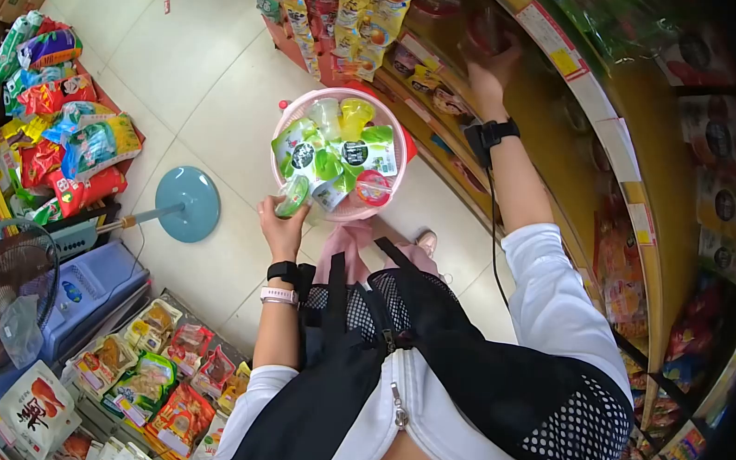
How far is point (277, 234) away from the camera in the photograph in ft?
1.55

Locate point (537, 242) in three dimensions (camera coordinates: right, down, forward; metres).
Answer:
(0.202, 0.016, 0.295)

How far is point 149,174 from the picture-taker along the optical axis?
111.9 centimetres

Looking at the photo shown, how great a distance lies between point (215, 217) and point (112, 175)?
626mm

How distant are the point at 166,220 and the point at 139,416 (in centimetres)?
97.9

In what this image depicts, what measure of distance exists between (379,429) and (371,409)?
2.0 centimetres

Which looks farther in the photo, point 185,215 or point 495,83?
point 185,215

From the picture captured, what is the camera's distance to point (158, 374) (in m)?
0.64

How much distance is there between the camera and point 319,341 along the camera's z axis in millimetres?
397

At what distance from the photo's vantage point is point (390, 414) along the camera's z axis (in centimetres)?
17.3

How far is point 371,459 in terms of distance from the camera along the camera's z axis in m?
0.14

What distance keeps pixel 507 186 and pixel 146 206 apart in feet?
4.95

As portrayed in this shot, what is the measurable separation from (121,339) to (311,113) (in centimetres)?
92.8

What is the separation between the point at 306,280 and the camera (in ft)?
1.62

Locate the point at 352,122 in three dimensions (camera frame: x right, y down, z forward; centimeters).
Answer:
(-3.2, -25.2, 63.7)

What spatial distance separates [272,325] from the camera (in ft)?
1.30

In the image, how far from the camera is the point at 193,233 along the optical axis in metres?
1.18

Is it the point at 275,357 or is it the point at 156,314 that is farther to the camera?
the point at 156,314

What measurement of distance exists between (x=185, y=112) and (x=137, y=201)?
0.55 m

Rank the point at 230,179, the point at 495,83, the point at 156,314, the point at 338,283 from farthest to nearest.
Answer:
1. the point at 230,179
2. the point at 156,314
3. the point at 338,283
4. the point at 495,83

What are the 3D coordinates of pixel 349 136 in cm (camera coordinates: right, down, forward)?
(-4.0, -22.0, 64.9)

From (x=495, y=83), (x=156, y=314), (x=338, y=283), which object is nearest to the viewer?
(x=495, y=83)
